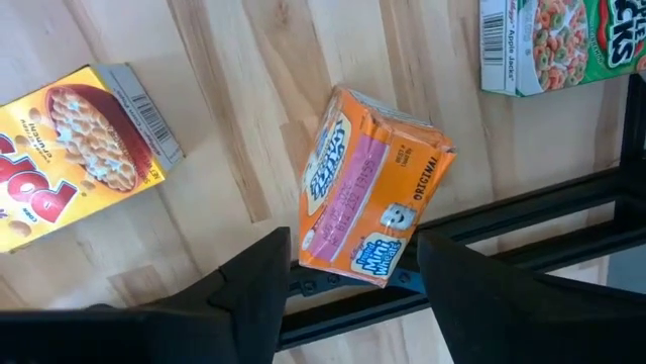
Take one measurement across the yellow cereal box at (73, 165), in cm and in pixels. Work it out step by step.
Actual span ≈ 7.4 cm
Edge pixels: (38, 89), (95, 211)
Span in pixels = √((95 - 38)² + (211 - 89)²) = 135 px
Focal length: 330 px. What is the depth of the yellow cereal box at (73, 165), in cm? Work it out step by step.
Distance from the camera = focal length · actual span / span in pixels = 330 · 7.4 / 135 = 18.1 cm
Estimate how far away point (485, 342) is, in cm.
7.0
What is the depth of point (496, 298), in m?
0.066
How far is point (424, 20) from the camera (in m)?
0.223
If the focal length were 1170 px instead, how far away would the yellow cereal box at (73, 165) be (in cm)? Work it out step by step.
Distance from the camera = focal length · actual span / span in pixels = 1170 · 7.4 / 135 = 64.1 cm
